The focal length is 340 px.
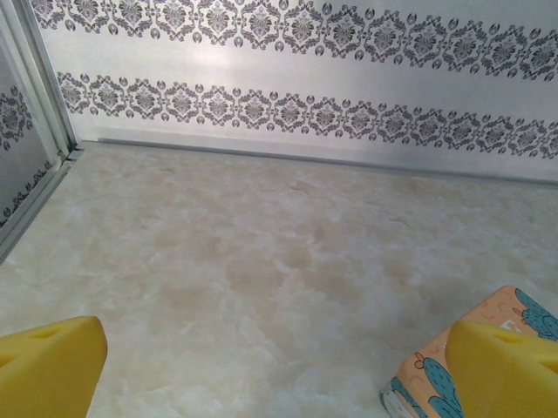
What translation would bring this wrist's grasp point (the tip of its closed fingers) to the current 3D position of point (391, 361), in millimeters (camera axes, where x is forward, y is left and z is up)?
(265, -123, -124)

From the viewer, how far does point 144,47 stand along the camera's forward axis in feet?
1.659

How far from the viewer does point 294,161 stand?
0.597 m

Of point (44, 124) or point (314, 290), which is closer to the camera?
point (314, 290)

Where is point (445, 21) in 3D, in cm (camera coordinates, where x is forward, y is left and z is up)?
(47.5, -24.1, 26.7)

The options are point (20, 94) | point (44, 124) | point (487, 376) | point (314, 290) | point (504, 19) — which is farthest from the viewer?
point (44, 124)

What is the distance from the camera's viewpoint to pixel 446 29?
18.96 inches

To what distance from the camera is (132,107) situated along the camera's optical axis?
57.0 centimetres

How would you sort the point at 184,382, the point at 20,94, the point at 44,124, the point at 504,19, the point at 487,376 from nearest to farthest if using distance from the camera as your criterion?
the point at 487,376 < the point at 184,382 < the point at 504,19 < the point at 20,94 < the point at 44,124

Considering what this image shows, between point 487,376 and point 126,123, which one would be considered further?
point 126,123

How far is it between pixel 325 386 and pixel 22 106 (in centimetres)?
57.6

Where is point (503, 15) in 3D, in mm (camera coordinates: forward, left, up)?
(469, -318, 272)

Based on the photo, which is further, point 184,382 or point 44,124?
point 44,124

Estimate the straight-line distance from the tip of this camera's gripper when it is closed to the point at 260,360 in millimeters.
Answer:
280

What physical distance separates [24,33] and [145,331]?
1.465 feet

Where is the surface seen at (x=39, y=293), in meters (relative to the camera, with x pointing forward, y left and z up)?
(0.377, 0.259, -0.091)

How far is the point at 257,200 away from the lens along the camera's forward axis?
0.517 m

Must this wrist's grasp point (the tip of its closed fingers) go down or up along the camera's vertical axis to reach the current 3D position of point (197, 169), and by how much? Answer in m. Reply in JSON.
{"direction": "up", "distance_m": 0.103}

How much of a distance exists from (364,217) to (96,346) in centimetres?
46.2

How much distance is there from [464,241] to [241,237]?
322 millimetres

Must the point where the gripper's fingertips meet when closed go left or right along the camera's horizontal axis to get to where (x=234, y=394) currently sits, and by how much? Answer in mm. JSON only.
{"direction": "left", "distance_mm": 38}

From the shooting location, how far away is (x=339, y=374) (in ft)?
1.133

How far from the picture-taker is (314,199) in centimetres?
53.1

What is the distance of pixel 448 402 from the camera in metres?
0.265

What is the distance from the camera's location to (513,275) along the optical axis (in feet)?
1.507

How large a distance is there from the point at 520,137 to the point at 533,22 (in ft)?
0.631

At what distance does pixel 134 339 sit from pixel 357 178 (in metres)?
0.412
